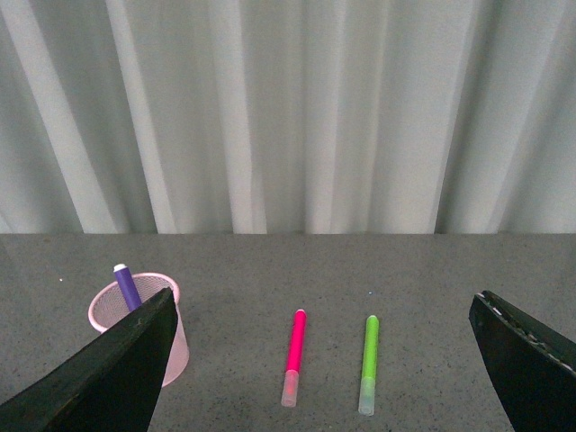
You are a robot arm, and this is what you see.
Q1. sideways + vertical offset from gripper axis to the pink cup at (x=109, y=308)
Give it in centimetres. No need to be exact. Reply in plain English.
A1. Lining up the fingers on the pink cup at (x=109, y=308) means moving them 20 cm left and 21 cm down.

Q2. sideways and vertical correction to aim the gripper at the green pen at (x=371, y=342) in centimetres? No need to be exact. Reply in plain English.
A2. To face the green pen at (x=371, y=342) head-on, the hand should translate 9 cm right and 27 cm down.

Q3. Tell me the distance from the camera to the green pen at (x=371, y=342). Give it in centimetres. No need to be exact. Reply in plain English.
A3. The estimated depth of the green pen at (x=371, y=342) from the camera is 43 cm.

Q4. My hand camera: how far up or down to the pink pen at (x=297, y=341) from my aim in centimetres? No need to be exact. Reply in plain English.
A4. In the end effector's frame, the pink pen at (x=297, y=341)'s up/down displacement from the approach line is 27 cm down.

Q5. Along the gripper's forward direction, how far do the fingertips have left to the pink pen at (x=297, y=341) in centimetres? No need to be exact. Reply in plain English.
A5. The forward offset of the pink pen at (x=297, y=341) from the gripper's fingertips along the tool axis is 23 cm.

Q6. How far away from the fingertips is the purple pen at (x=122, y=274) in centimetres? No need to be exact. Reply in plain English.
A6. Measured from the fingertips, the purple pen at (x=122, y=274) is 28 cm away.

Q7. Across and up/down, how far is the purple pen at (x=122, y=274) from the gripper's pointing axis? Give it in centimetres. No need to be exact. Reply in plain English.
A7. In the end effector's frame, pointing the fingers straight at the purple pen at (x=122, y=274) calls for a shift of 16 cm left and 14 cm down.

